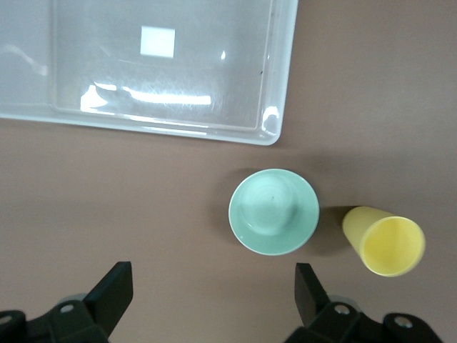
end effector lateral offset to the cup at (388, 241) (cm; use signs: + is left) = -21.9
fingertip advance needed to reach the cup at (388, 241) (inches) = 7.8
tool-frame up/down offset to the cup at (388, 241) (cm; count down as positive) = 4.4
